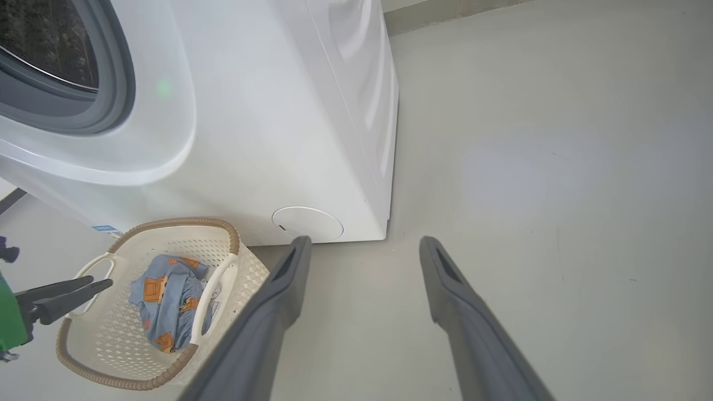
<question>Along the viewing direction, how far away is the round service cap at (307, 224)? Answer in centimeters. Reply in plain English.</question>
<answer>The depth of the round service cap at (307, 224) is 41.3 cm.</answer>
<question>Estimate how far the grey seal at (120, 72) lies from the round service cap at (307, 224) in the physical scene. Answer in centimeters. Reply in plain English.</question>
<answer>A straight line from the round service cap at (307, 224) to the grey seal at (120, 72) would be 27.0 cm long.</answer>
<question>Estimate depth: the grey seal at (120, 72). Answer in centimeters. Reply in plain English.</question>
<answer>The camera sees the grey seal at (120, 72) at a depth of 25.2 cm.</answer>
<question>How much is the distance from the spot at (213, 17) to the spot at (436, 62)? Answer in centimeters. Reply in plain English.</question>
<answer>The spot at (436, 62) lies at a distance from the spot at (213, 17) of about 64.5 cm.</answer>
<question>Depth comparison between the spot at (104, 49) and the spot at (108, 137): which is farther? Reply in plain English.</question>
<answer>For the spot at (104, 49) versus the spot at (108, 137), the deeper object is the spot at (108, 137).</answer>
<question>Between the spot at (151, 365) and the spot at (436, 62), which is further from where the shot was taken? Reply in plain English.</question>
<answer>Seen from the camera, of the spot at (436, 62) and the spot at (151, 365) the further one is the spot at (436, 62).</answer>
